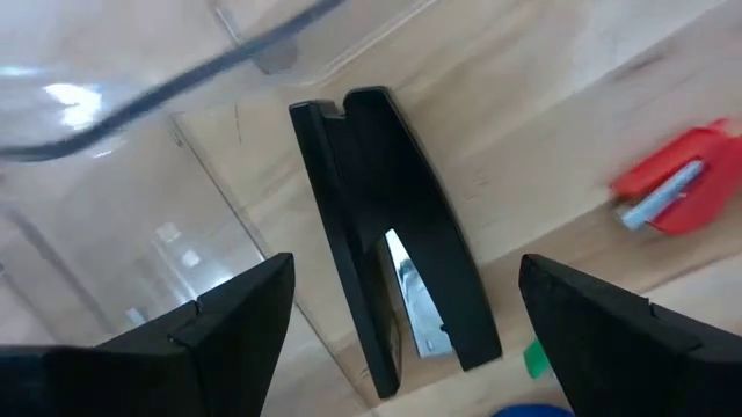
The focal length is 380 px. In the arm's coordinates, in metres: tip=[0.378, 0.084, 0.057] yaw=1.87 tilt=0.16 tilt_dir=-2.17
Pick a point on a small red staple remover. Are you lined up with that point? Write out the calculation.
Small red staple remover: pixel (684, 181)
Going straight down, the gripper lands at: (409, 247)
Error right in the picture ≈ 0.093 m
Error up in the picture ≈ 0.024 m
Picture right, in the arm's axes = (cos(yaw), sin(yaw)) = (cos(1.87), sin(1.87)) = (-0.295, 0.956)
Picture up, in the arm's axes = (-sin(yaw), cos(yaw)) = (-0.956, -0.295)
Move = error right * picture right + error up * picture up = 0.093 * (-0.295, 0.956) + 0.024 * (-0.956, -0.295) = (-0.050, 0.082) m
New position = tip + move = (0.378, 0.084) + (-0.050, 0.082) = (0.328, 0.166) m
Distance to move = sqrt((-0.050)^2 + 0.082^2) = 0.096 m
Lined up (within 0.02 m)? 0.096 >= 0.02, so no
